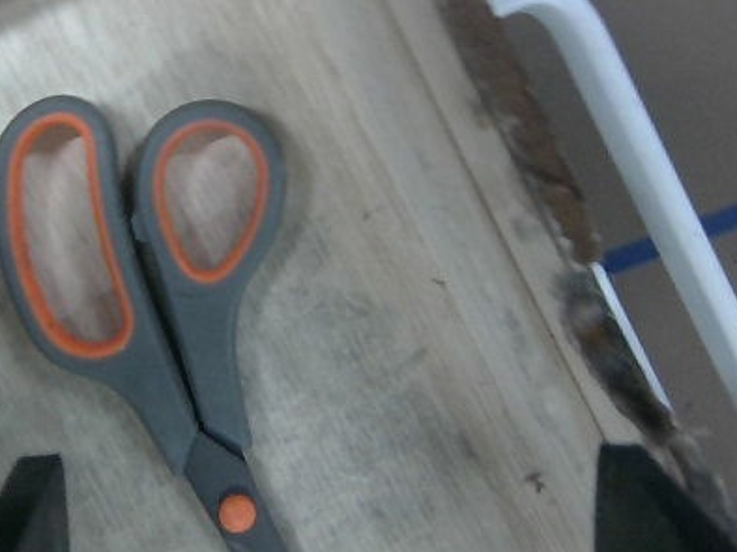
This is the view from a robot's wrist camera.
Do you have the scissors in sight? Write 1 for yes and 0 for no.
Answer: 1
